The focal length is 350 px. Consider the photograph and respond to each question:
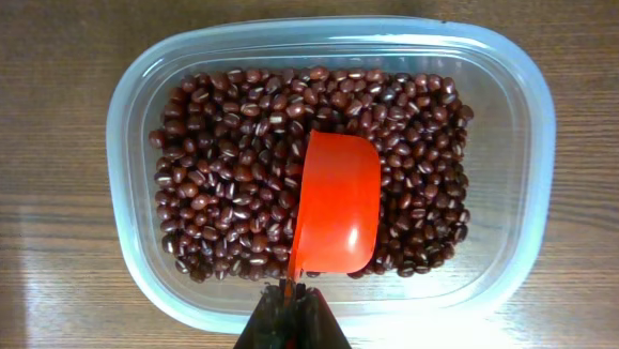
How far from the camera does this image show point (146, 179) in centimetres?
13.5

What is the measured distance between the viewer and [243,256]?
154 mm

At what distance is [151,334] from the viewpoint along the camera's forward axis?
0.221 meters

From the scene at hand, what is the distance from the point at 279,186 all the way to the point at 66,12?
15.7 cm

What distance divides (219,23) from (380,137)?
108 mm

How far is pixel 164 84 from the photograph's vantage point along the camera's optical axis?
0.413ft

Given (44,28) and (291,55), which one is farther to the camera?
(44,28)

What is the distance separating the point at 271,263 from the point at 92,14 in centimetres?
16.5

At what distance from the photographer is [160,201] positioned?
0.139 metres

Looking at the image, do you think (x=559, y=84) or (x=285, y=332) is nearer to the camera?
(x=285, y=332)

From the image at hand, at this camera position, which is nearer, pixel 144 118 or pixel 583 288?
pixel 144 118

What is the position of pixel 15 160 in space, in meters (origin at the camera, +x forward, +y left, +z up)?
(0.198, 0.174, 0.009)

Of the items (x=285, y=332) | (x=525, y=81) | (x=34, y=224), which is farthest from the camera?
(x=34, y=224)

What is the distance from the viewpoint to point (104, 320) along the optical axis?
0.717 feet

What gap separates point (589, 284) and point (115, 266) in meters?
0.293

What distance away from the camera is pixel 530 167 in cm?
12.7

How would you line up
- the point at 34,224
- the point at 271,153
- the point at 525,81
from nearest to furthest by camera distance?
the point at 525,81 → the point at 271,153 → the point at 34,224

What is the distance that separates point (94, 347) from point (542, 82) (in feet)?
0.933

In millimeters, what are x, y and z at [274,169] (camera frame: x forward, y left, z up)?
(145, 15, 2)

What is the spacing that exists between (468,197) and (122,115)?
18.1 centimetres

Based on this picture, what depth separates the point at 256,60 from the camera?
13.1 centimetres

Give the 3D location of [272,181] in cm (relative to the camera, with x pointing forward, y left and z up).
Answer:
(14.5, 1.6, -0.3)

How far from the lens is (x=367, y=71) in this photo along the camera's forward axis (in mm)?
149
